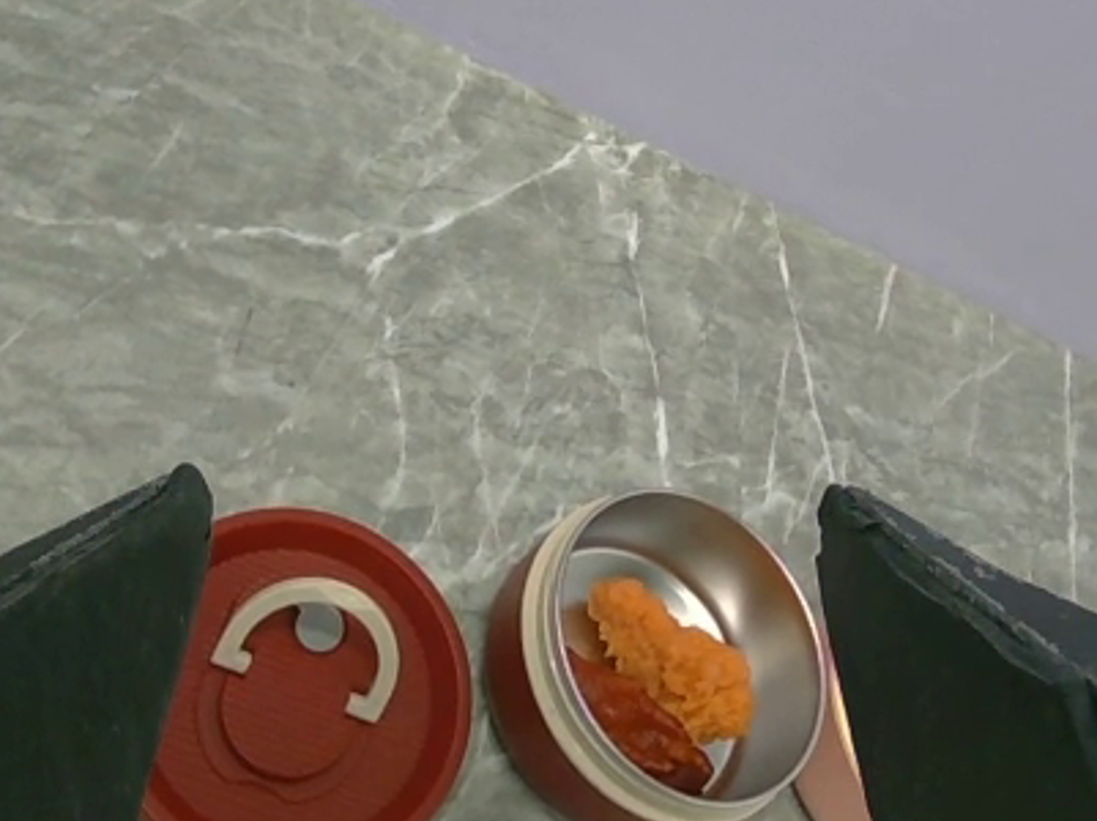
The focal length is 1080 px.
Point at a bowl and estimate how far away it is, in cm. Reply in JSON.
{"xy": [679, 545], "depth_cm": 40.4}
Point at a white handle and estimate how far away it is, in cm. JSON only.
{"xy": [285, 595], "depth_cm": 33.2}
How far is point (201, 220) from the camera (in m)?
0.416
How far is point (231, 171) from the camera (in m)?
0.435
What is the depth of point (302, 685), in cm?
32.7
